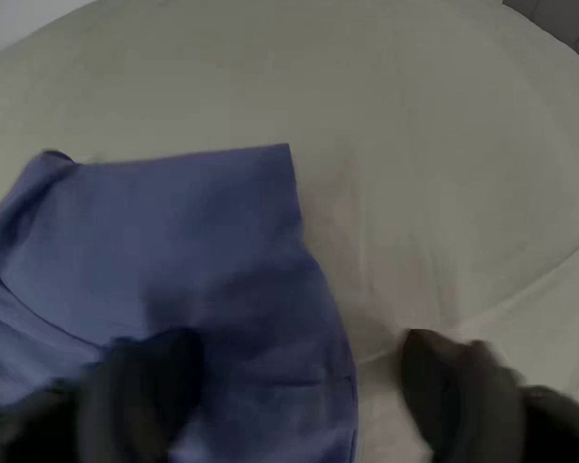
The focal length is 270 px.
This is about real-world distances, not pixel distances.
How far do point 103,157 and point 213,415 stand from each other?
186 millimetres

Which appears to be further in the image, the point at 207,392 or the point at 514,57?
the point at 514,57

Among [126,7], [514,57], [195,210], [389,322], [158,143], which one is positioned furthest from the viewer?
[126,7]

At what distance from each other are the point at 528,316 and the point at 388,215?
0.333ft

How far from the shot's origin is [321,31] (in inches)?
8.63

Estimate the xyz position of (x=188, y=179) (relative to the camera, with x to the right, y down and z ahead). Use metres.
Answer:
(-0.076, -0.038, 0.191)

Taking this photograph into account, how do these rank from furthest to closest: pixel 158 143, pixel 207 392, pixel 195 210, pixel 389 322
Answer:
pixel 195 210 → pixel 158 143 → pixel 207 392 → pixel 389 322

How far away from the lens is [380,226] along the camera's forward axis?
130mm

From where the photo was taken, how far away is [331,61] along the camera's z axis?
0.626 ft

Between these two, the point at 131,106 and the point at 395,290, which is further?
the point at 131,106

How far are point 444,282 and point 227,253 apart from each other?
0.429 ft

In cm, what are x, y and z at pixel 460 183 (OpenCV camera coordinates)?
(10.2, -2.7, 13.7)

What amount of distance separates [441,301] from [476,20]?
442 millimetres

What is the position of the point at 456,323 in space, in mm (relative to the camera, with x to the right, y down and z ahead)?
(79, 46, 108)

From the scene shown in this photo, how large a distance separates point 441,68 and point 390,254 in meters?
0.193

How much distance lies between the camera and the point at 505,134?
151 millimetres

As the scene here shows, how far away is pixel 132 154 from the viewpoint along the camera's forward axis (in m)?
0.159

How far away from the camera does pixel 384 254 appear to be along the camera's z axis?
0.124m

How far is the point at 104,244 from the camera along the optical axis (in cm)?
17.9

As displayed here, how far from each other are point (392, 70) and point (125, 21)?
45.9 centimetres

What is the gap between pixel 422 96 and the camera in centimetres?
16.9

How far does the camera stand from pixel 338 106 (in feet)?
0.544

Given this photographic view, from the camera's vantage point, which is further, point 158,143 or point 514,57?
point 514,57
